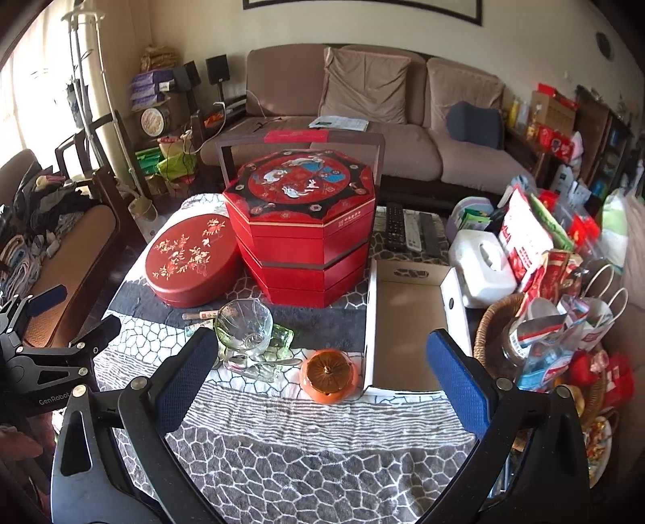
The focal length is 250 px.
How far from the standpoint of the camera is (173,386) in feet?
0.231

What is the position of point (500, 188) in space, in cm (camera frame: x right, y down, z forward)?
(93.0, -37.1, 101.1)

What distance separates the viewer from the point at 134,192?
1.127 metres

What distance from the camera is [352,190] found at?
38.3 centimetres

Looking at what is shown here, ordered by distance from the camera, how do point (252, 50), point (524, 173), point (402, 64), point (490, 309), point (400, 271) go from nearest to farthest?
point (490, 309)
point (400, 271)
point (524, 173)
point (402, 64)
point (252, 50)

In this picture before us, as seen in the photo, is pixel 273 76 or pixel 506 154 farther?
pixel 273 76

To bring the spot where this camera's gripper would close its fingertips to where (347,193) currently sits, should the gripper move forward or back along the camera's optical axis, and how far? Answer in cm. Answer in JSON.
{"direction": "forward", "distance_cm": 24.8}

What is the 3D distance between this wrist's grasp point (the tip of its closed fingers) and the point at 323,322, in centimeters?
35.0

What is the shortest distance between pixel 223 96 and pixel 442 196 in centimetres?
169.9

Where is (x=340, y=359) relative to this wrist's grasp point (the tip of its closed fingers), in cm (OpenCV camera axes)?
(2.8, 11.6, 22.9)

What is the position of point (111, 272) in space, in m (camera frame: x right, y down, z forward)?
(-0.955, 0.057, 0.838)

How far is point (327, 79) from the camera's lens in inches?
47.64

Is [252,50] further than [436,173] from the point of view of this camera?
Yes

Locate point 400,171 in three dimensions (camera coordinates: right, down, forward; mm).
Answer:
(373, -417, 1080)

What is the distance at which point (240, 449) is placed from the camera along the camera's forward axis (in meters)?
0.301

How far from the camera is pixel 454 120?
115.7 centimetres

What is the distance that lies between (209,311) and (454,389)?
0.481 m

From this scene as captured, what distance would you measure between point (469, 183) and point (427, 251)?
2.493ft

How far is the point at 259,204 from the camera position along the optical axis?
0.361 metres

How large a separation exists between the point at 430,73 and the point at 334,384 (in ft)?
5.536

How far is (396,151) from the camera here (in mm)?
1061

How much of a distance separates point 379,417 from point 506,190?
0.623m

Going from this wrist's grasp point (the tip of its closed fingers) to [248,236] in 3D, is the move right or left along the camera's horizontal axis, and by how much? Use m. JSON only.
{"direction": "left", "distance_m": 0.114}

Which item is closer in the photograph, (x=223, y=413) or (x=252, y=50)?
(x=223, y=413)

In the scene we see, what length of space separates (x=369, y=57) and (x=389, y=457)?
1728mm

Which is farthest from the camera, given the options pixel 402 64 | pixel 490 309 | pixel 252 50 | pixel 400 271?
pixel 252 50

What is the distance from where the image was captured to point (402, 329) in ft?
1.475
